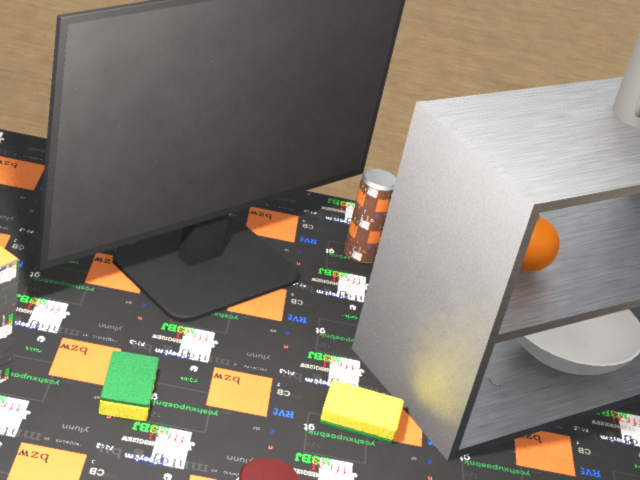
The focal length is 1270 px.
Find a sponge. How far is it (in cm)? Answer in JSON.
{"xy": [128, 385], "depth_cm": 148.9}
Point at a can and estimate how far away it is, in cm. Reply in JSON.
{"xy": [369, 215], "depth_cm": 179.0}
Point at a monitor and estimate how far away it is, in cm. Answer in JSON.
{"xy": [204, 134], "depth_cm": 159.9}
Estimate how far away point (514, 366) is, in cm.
168.6
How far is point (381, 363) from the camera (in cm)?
161.8
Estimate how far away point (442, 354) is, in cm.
150.3
